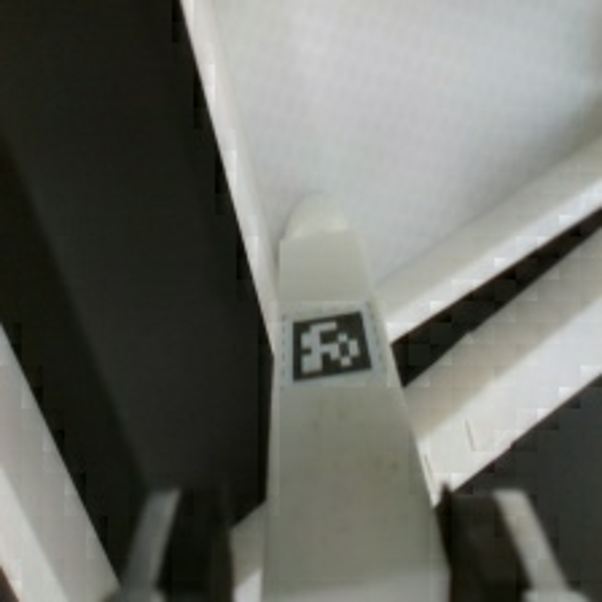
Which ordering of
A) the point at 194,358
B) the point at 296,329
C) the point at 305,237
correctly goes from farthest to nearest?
1. the point at 194,358
2. the point at 305,237
3. the point at 296,329

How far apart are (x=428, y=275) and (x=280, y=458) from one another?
0.395 ft

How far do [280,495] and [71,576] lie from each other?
18.4 cm

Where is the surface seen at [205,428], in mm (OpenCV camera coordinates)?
(-52, 39, 220)

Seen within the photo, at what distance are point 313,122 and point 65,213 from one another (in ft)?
0.383

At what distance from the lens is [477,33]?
0.607 ft

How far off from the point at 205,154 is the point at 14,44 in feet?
0.276

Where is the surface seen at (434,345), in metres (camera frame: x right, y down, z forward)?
(0.065, 0.014, 0.215)

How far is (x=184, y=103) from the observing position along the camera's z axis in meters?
0.189

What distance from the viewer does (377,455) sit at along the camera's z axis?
0.083m

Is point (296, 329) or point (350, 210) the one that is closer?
point (296, 329)

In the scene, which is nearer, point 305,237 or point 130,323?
point 305,237

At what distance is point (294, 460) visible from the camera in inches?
3.32

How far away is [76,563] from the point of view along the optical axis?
0.698 ft

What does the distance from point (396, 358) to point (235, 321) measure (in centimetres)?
8.2

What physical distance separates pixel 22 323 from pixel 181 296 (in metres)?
0.077

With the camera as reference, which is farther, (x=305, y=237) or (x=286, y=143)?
(x=286, y=143)

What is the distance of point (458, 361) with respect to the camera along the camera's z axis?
0.678 feet

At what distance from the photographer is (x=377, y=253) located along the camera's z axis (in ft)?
0.664

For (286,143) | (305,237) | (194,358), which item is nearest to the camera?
(305,237)

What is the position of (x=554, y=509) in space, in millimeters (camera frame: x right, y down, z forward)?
(138, 66, 236)

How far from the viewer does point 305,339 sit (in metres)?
0.118

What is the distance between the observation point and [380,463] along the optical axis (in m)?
0.076
